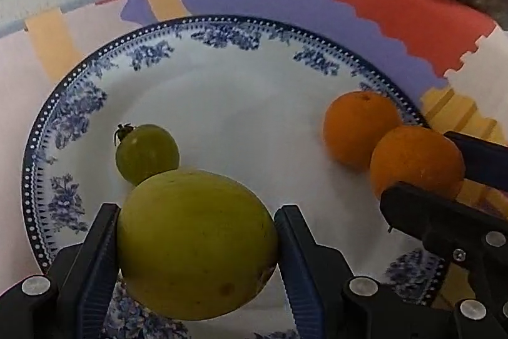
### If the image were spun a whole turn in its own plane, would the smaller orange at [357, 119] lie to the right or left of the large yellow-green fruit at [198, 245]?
right

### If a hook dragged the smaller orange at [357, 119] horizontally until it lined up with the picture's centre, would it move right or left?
left

